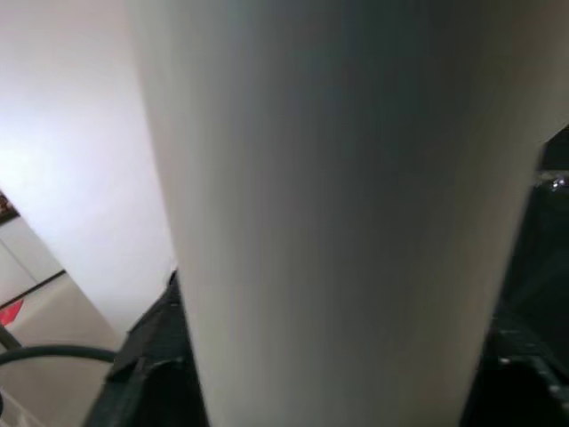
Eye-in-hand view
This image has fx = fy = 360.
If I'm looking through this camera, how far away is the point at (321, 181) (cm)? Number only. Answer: 4.6
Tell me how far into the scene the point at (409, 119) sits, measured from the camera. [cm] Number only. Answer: 4.2
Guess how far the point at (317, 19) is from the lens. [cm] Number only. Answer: 4.1
